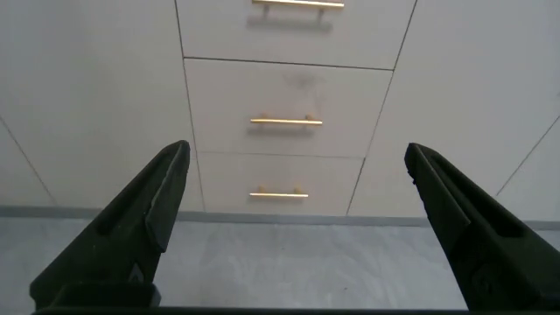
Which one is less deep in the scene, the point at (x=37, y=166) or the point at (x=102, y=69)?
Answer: point at (x=102, y=69)
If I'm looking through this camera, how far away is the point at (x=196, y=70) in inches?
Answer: 22.6
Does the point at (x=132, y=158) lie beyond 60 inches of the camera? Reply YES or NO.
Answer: NO.
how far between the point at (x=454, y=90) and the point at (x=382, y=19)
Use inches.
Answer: 9.9
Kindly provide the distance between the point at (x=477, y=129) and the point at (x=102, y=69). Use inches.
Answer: 34.2
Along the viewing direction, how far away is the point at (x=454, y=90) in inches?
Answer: 25.1
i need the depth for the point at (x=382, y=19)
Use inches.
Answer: 20.9
